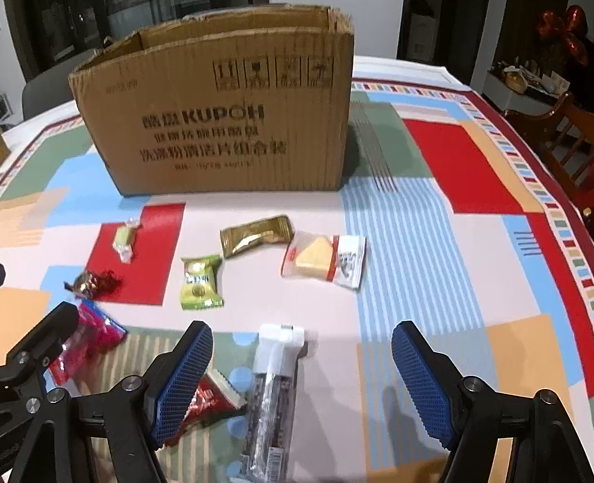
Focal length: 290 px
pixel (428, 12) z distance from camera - 2.271 meters.
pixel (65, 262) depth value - 0.225 meters.
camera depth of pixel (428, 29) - 2.399 meters.
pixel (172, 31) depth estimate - 0.249 meters.
